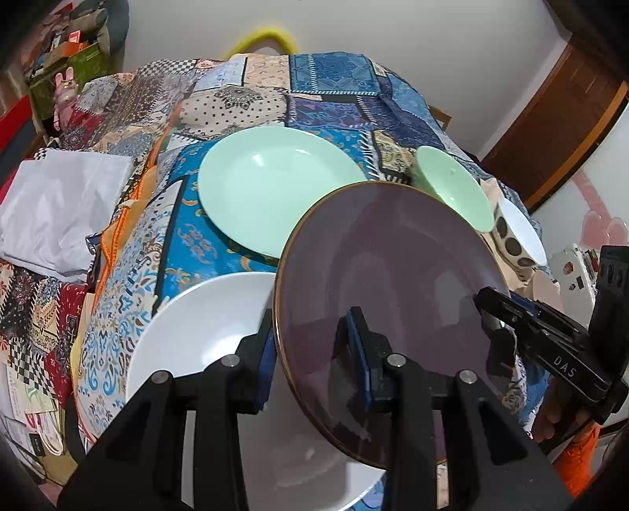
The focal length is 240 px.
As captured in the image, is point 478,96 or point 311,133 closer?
point 311,133

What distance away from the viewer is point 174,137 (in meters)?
0.36

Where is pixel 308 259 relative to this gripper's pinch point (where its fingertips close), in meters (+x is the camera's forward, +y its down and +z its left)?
(-0.008, -0.032, 0.003)

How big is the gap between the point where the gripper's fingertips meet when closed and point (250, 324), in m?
0.06

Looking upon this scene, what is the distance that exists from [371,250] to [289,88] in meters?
0.61

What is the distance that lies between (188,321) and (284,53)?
5.004ft

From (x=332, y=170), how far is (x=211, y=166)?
139 mm

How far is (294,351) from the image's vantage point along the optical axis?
100 millimetres

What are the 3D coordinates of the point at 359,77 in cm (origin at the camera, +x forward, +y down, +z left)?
(56.6, -52.2, -12.8)

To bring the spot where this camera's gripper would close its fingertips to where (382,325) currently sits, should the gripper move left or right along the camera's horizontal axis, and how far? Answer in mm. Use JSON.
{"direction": "right", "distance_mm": 38}

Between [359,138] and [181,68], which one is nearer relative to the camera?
[359,138]

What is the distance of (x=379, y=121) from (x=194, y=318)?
549mm

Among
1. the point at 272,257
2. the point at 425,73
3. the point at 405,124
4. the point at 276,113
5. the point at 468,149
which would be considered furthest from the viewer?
the point at 468,149

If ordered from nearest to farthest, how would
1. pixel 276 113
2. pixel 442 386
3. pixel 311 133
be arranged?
pixel 442 386 < pixel 311 133 < pixel 276 113

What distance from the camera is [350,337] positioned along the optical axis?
10.1cm

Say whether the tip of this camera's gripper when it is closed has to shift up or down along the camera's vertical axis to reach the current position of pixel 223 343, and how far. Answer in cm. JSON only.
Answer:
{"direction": "down", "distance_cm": 2.7}

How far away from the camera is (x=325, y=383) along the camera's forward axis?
0.10 metres

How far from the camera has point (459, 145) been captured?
1.84m

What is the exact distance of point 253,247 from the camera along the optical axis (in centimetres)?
18.7

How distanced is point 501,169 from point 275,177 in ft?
7.71

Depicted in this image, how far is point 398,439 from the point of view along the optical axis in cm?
4.6

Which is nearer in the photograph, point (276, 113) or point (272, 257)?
point (272, 257)

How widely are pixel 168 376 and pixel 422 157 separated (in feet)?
1.12

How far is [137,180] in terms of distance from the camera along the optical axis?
1.124 feet

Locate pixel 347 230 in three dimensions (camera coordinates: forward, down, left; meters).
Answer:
(0.140, -0.014, -0.019)

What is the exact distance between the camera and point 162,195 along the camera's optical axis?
0.22m

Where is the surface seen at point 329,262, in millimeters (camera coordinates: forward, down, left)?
(129, 4, -7)
